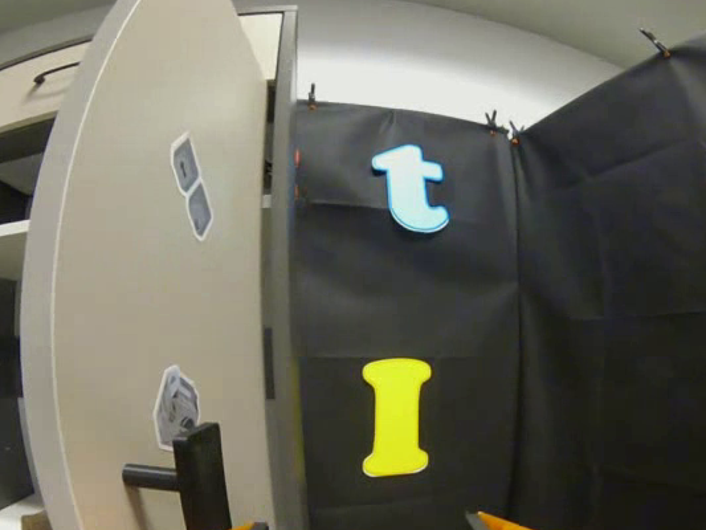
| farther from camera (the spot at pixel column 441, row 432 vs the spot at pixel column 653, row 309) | spot at pixel column 441, row 432 |
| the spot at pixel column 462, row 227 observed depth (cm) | 109.5 |
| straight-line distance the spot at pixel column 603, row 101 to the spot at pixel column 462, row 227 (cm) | 53.9 |
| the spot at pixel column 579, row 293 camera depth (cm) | 87.7 |
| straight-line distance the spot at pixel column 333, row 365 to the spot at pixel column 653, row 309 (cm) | 70.4 |
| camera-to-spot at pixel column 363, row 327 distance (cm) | 97.0 |
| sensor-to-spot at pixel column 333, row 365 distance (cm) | 93.3 |
